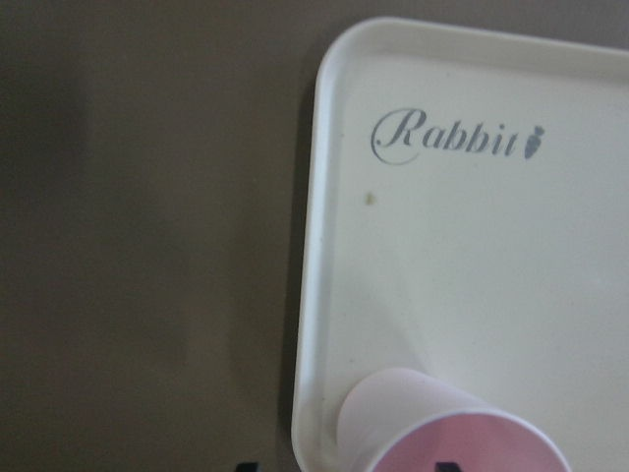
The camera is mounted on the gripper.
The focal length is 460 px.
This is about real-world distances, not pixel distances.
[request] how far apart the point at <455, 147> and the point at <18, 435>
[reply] approx 24.4 cm
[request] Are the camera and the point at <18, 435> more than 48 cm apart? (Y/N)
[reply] N
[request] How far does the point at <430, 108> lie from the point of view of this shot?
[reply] Estimated at 22.4 cm.
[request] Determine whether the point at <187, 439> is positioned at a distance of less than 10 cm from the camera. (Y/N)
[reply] N
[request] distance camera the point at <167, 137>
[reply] It's about 21.1 cm away.
